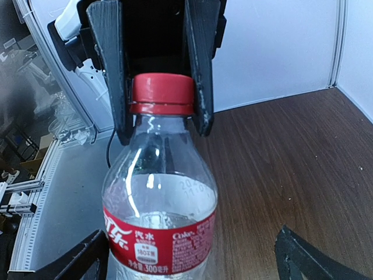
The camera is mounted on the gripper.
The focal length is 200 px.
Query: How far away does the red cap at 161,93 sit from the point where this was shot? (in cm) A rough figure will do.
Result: 8 cm
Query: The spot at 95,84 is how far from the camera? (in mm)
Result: 400 mm
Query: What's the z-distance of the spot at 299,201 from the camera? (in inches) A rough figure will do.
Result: 15 in
